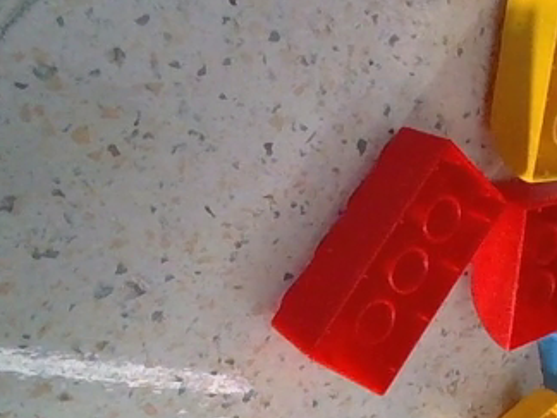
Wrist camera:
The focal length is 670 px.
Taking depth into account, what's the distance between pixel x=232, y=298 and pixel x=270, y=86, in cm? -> 5.4 cm.
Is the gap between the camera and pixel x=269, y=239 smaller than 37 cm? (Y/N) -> Y.
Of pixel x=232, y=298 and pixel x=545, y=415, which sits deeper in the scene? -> Pixel x=545, y=415.
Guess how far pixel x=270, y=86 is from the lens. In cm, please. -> 16.2 cm.
